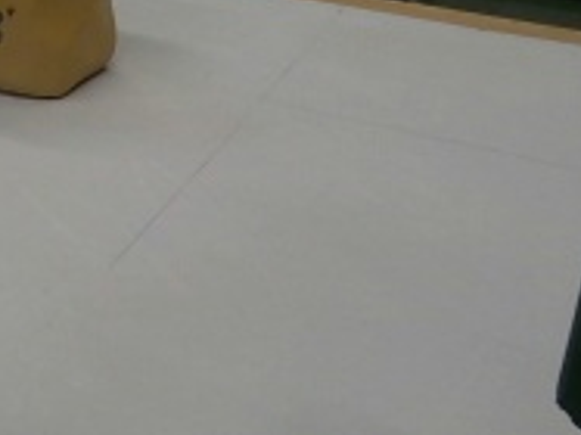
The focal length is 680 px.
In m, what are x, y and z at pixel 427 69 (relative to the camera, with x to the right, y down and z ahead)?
(0.066, -0.073, 0.355)

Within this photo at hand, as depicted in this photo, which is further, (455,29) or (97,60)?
(455,29)

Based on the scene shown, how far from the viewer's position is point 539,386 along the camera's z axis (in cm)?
18.4

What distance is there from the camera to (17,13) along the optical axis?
261 mm

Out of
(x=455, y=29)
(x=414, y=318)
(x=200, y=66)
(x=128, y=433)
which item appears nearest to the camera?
(x=128, y=433)

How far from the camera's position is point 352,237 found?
0.748 feet

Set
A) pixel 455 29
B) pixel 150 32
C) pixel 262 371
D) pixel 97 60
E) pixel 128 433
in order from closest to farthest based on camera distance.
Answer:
pixel 128 433 → pixel 262 371 → pixel 97 60 → pixel 150 32 → pixel 455 29

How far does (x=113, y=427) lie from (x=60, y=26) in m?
0.183

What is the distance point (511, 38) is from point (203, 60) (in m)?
0.177

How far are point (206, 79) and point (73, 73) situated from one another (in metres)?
0.063

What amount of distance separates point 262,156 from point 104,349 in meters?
0.117

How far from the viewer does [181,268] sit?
0.203 m

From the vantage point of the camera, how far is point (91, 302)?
0.184 m

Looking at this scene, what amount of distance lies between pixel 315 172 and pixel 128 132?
0.250 feet

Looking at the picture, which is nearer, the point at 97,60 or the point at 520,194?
the point at 520,194

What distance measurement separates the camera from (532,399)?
18.0 cm

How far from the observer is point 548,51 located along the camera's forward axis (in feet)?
1.291

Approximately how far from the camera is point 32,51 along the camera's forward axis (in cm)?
27.0

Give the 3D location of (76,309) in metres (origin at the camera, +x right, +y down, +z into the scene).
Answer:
(-0.060, 0.026, 0.182)

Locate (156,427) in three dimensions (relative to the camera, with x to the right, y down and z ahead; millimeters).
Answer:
(-31, 49, 154)

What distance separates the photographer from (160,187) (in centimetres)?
23.8

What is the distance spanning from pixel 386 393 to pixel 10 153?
162 millimetres
